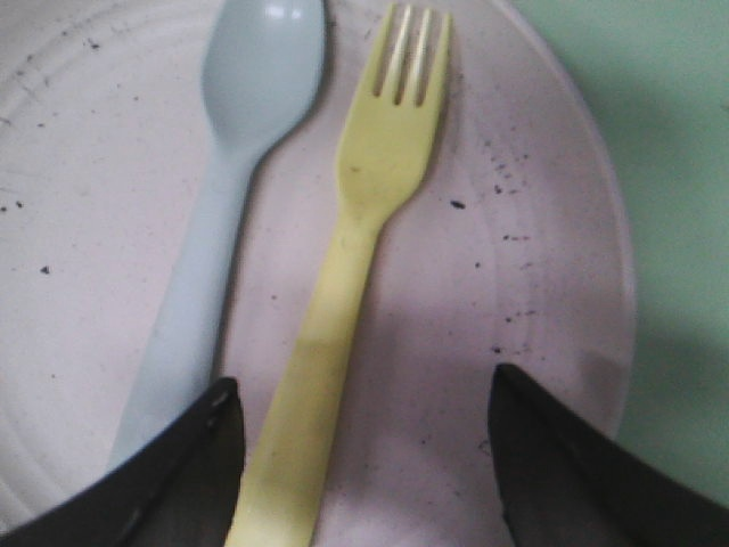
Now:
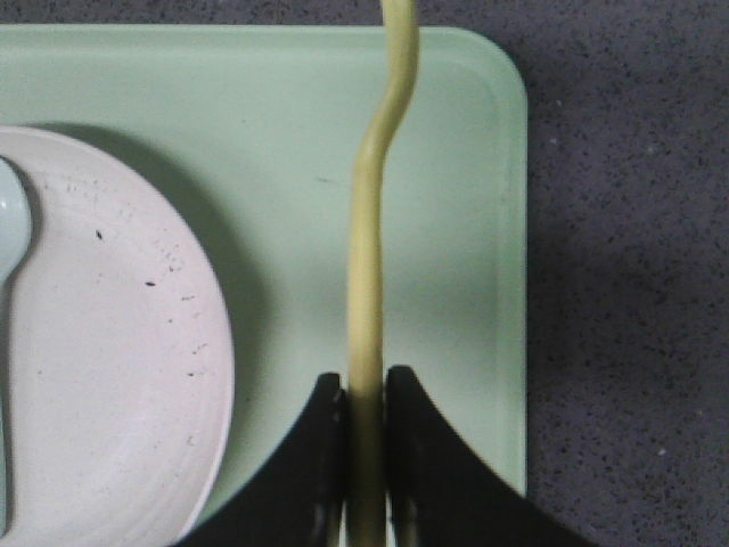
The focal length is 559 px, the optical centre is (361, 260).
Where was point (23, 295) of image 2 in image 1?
[269, 180]
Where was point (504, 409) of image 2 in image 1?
out of view
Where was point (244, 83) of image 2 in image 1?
out of view
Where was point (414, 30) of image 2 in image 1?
out of view
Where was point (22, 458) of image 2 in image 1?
hidden
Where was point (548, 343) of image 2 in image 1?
out of view
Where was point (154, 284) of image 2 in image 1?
[466, 206]
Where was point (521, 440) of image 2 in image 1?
out of view
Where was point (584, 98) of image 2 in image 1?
out of view
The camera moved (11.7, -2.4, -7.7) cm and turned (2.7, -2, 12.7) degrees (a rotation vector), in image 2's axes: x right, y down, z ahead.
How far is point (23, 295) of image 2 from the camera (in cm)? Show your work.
In image 1: (269, 180)
Lens distortion: small
With the camera's turn undone = (269, 180) rotated by (-2.7, 2, -12.7) degrees = (277, 227)
Disparity in x = 277 - 23 = 254 px
Pixels from centre = 277 - 361 = -84 px
Depth = (focal length * move right - pixels from centre * move ahead) / disparity = (559 * 11.7 - (-84) * (-7.7)) / 254 = (6540.3 - 646.8) / 254 = 5893.5 / 254 = 23.2 cm
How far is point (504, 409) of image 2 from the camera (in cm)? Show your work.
In image 1: out of view, so can't triangulate
Estimated depth ≈ 22.0 cm
